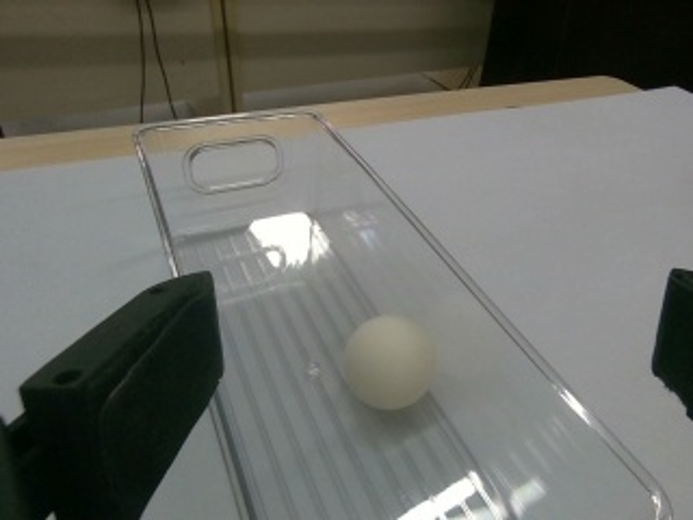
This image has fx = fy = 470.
[request] Grasp planning: width of the ball @ column 390, row 360?
[reply] 3.8 centimeters
[request] The ball @ column 390, row 360 or the bin @ column 247, row 118, farther from camera?
[reply] the bin
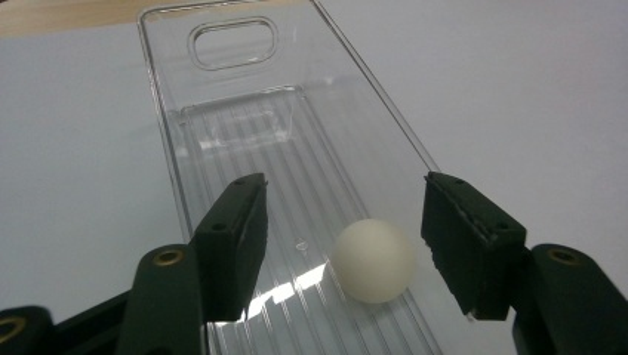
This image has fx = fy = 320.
[request] Grasp planning: width of the small white ball @ column 371, row 259?
[reply] 3.8 centimeters
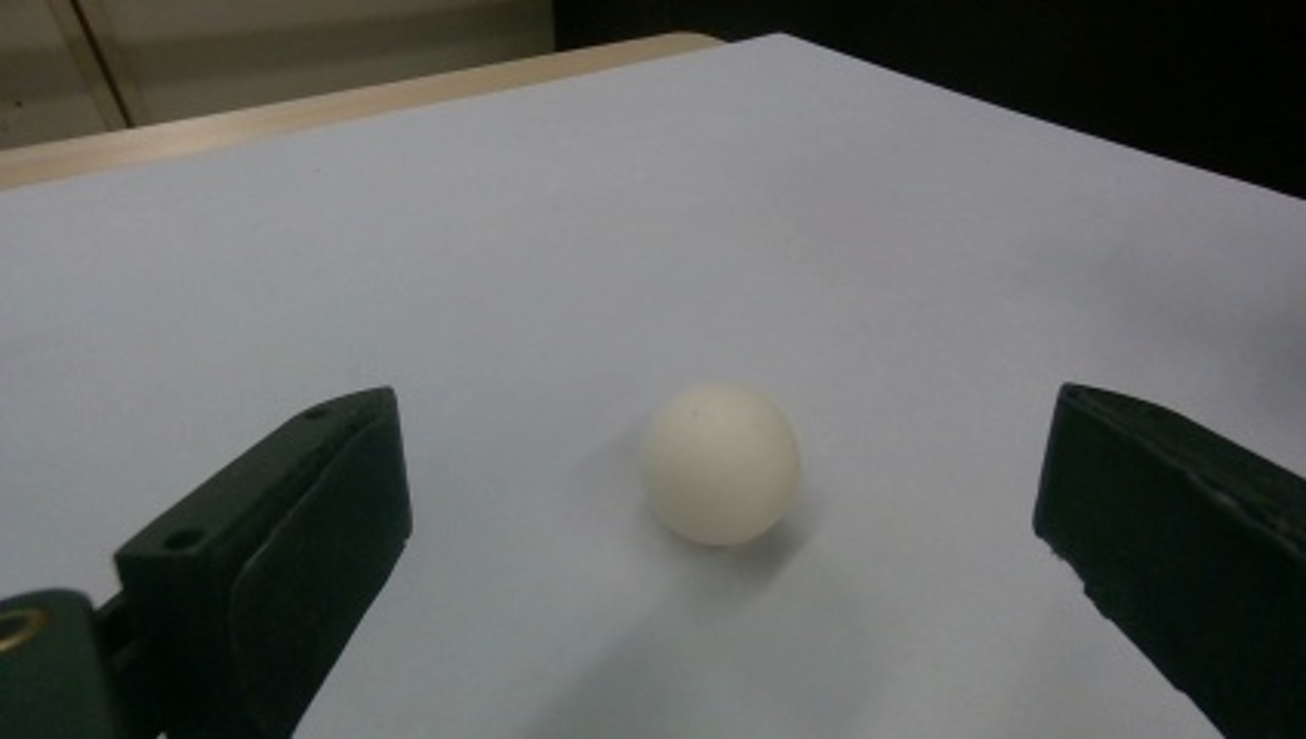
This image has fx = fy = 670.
[request] Grasp planning: width of the white ball @ column 722, row 463?
[reply] 3.9 centimeters
